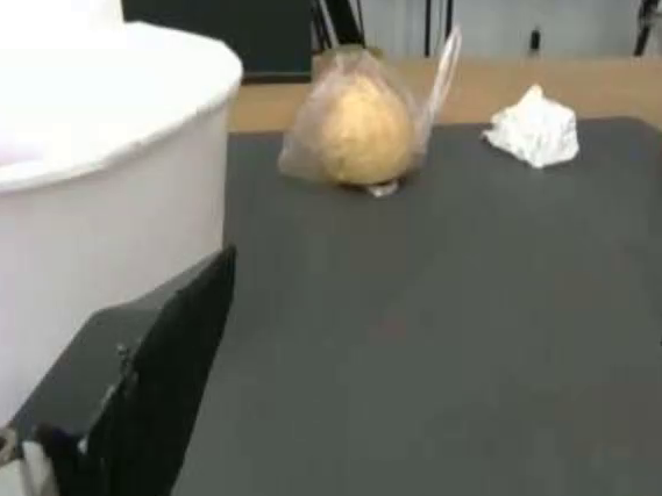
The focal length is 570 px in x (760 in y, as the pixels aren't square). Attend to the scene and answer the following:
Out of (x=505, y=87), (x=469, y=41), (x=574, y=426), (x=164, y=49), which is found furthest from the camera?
(x=469, y=41)

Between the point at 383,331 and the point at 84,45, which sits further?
the point at 84,45

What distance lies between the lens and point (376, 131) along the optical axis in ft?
1.381

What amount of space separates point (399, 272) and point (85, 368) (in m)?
0.261

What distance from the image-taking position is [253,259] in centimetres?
35.8

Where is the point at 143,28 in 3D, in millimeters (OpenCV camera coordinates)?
(-116, -104, 382)

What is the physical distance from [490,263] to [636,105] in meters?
0.403

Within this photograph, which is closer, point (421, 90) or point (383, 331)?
point (383, 331)

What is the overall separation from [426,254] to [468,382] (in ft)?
0.338

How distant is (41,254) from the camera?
216 millimetres

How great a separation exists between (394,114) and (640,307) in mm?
205

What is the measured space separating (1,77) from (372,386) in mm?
280

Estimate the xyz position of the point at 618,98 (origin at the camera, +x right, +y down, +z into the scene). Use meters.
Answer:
(0.347, -0.137, 0.653)

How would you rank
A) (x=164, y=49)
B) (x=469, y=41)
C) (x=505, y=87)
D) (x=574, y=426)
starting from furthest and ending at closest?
(x=469, y=41), (x=505, y=87), (x=164, y=49), (x=574, y=426)

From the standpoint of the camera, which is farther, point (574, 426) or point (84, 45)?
point (84, 45)

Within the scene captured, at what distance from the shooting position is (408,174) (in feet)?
1.492

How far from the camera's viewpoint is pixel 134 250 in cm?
24.2

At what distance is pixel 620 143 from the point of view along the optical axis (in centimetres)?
51.4

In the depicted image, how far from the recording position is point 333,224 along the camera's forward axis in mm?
392

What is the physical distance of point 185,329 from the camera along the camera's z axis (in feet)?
0.358

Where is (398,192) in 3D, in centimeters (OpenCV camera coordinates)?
(5.2, -3.1, 43.1)

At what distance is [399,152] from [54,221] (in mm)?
263

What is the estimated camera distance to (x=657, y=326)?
28.9 cm
